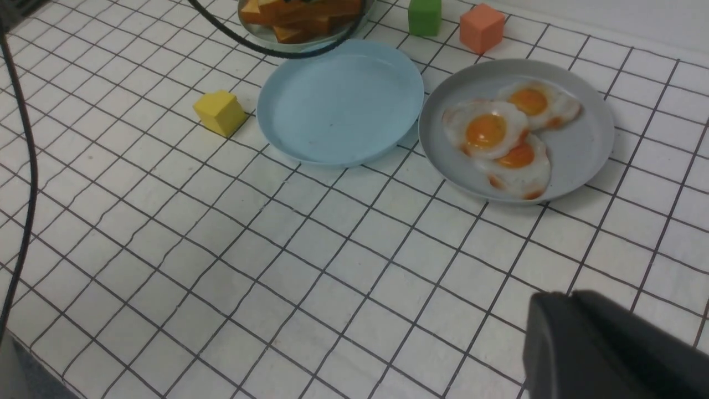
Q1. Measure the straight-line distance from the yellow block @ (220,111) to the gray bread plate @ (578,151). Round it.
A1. 15 in

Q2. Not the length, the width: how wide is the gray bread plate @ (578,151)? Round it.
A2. 7 in

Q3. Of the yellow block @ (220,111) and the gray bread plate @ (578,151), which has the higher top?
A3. The yellow block

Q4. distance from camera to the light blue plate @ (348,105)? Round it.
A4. 22 in

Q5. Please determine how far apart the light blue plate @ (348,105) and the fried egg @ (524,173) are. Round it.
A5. 8 in

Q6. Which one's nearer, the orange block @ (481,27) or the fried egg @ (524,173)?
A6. The fried egg

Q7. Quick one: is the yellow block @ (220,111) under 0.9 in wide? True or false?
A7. False

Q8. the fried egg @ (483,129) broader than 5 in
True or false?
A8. False

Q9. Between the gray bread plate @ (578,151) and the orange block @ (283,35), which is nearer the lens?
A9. The gray bread plate

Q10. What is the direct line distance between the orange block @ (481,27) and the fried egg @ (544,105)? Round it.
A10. 5 in

